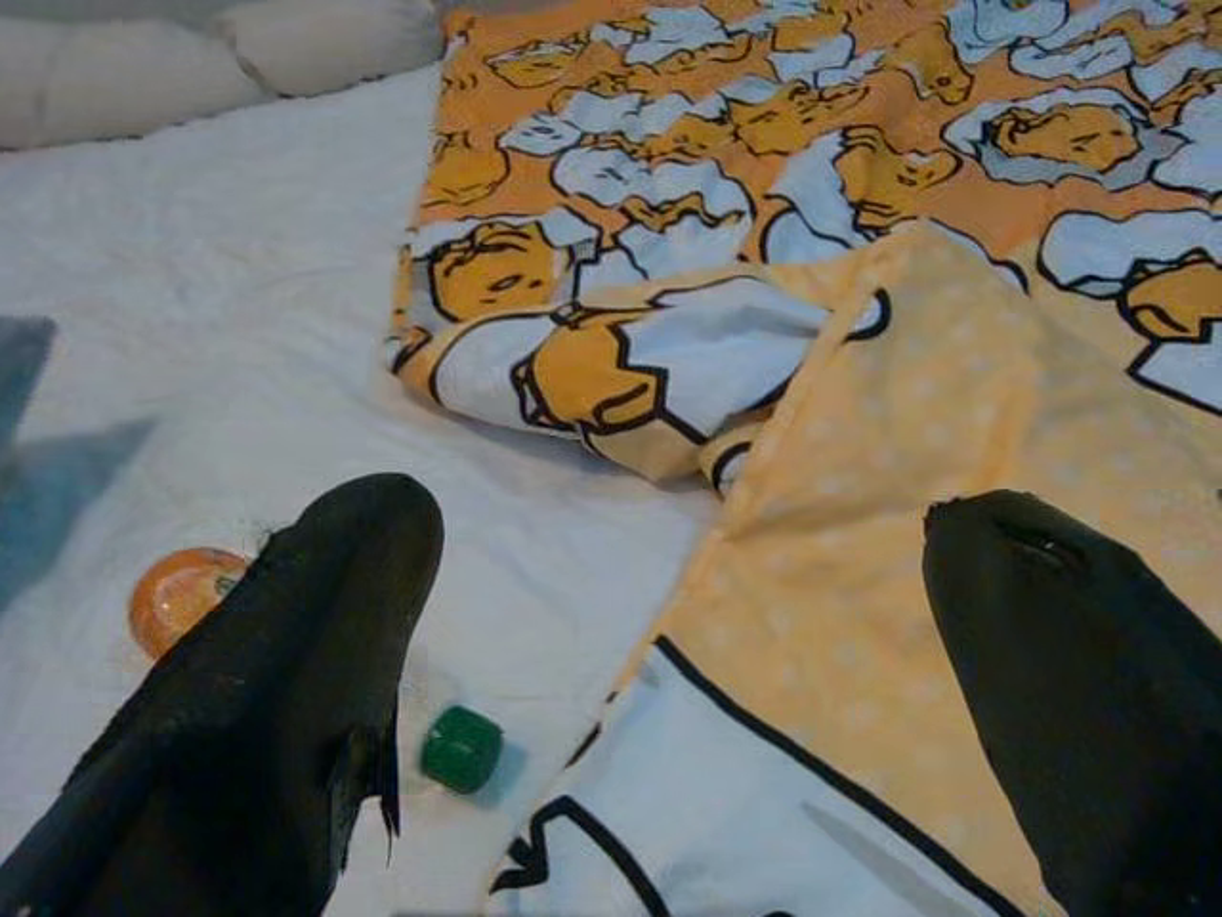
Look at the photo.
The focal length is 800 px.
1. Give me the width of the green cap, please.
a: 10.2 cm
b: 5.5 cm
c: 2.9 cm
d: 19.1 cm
c
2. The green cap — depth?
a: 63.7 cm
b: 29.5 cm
b
